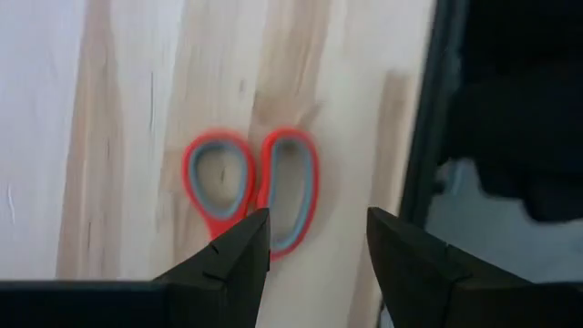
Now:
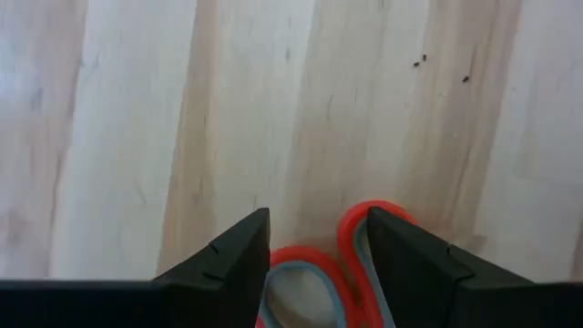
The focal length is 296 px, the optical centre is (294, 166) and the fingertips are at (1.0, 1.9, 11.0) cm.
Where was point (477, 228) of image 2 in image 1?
[316, 96]
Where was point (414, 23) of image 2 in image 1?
out of view
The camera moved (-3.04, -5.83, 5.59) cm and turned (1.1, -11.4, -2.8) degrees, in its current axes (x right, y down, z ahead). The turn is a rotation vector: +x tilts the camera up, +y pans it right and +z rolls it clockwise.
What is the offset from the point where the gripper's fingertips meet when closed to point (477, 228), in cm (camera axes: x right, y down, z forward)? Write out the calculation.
Match in image 1: (316, 96)
Lens distortion: small
Without the rotation = (316, 96) rotated by (-1.1, 11.4, 2.8) degrees = (380, 102)
Shift in y = 102 − 228 = -126 px
Pixels from centre = 102 − 166 = -64 px
Depth = (focal length × move down − pixels from centre × move ahead) / shift = (296 × (-5.83) − (-64) × 5.59) / (-126) = (-1725.68 − (-357.76)) / (-126) = -1367.92 / (-126) = 10.9 cm
Right of the camera = (x − centre x) × depth / focal length = (477 − 294) × 10.9 / 296 = 6.7 cm
Down from the camera = (y − centre y) × depth / focal length = (228 − 166) × 10.9 / 296 = 2.3 cm
From the fingertips = (right, down, depth) − fingertips = (6.7, 2.3, 10.9) − (1.0, 1.9, 11.0) = (5.7, 0.4, -0.1) cm
Between the fingers? no
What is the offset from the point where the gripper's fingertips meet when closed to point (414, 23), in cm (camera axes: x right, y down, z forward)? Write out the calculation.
Match in image 1: out of view, so can't triangulate
Depth ≈ 11.2 cm
Right of the camera = (x − centre x) × depth / focal length = (414 − 294) × 11.2 / 296 = 4.5 cm
Down from the camera = (y − centre y) × depth / focal length = (23 − 166) × 11.2 / 296 = -5.4 cm
From the fingertips = (right, down, depth) − fingertips = (4.5, -5.4, 11.2) − (1.0, 1.9, 11.0) = (3.5, -7.3, 0.2) cm
Between the fingers? no
